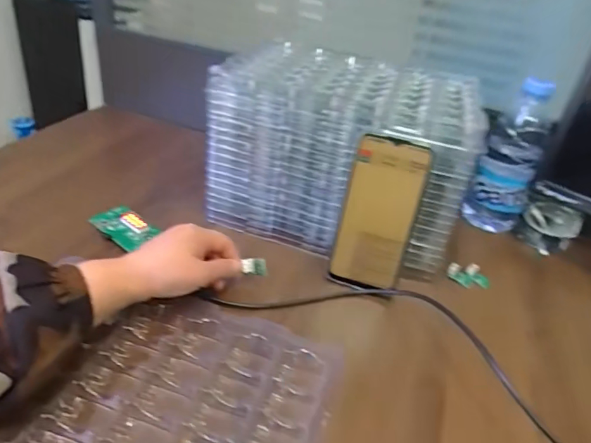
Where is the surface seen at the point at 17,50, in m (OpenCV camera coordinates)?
(-0.976, -0.601, 1.588)

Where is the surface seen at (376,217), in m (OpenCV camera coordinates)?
(0.082, -0.004, 0.456)

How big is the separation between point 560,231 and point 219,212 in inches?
17.04

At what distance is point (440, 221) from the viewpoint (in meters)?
0.47

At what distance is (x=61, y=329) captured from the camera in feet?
1.06

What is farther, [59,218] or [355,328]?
[59,218]

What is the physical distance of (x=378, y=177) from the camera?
0.44 m

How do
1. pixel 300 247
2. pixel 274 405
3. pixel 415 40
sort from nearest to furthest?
pixel 274 405, pixel 300 247, pixel 415 40

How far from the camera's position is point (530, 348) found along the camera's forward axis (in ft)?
1.44

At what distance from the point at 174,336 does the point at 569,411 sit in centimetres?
34.5

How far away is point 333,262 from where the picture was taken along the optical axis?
1.584ft

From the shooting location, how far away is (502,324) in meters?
0.46

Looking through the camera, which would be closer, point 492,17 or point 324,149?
point 324,149

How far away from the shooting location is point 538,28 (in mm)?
551

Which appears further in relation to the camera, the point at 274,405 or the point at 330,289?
the point at 330,289

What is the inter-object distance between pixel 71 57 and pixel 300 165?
4.702ft

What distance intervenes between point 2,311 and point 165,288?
0.394 feet

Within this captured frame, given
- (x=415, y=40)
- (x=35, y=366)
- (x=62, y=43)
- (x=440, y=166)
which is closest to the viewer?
(x=35, y=366)

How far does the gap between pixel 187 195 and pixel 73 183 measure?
13.9cm

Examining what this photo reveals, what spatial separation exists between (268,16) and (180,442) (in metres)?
0.69

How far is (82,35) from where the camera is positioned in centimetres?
148.9

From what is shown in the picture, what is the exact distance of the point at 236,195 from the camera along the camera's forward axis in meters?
0.53

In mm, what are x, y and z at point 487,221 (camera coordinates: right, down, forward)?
(264, 0, 623)
